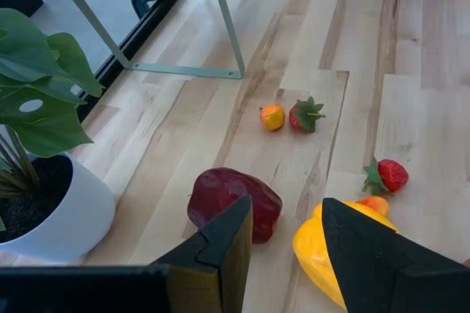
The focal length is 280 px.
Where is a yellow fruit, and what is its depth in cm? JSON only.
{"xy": [271, 116], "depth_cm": 32.6}
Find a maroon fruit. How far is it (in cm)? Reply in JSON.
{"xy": [221, 185], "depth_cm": 24.3}
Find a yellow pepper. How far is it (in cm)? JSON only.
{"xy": [308, 243], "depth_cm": 20.8}
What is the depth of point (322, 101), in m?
0.355
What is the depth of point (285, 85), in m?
0.380
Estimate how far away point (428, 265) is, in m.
0.058
